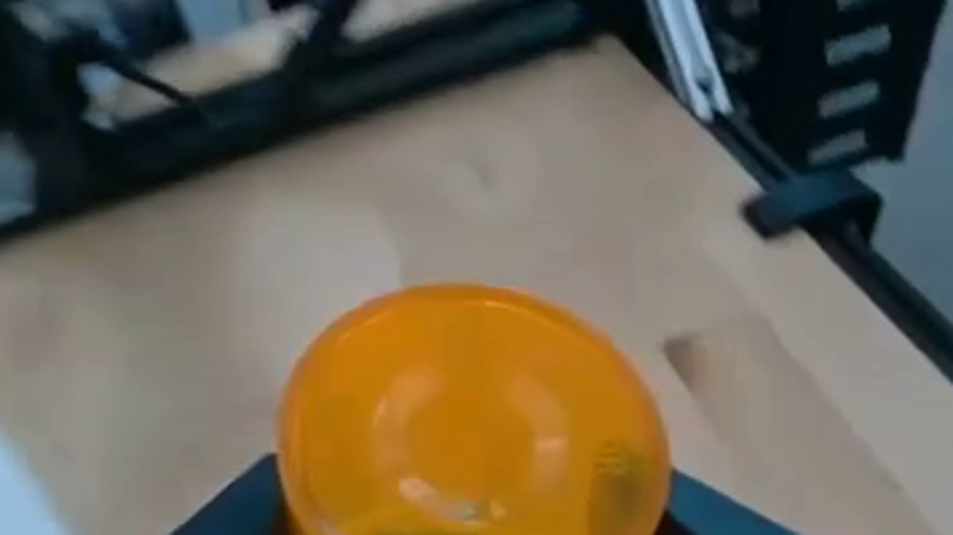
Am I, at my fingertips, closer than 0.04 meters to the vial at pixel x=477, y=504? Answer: Yes.
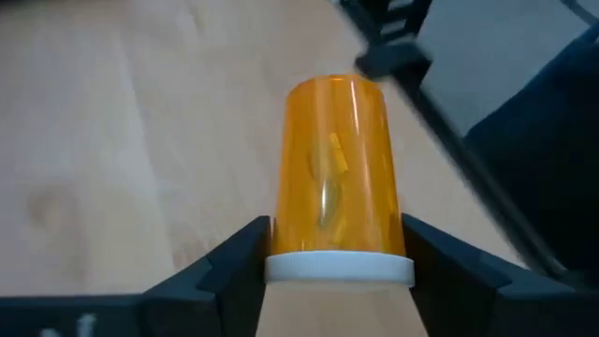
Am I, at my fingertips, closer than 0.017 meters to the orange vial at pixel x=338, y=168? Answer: No.
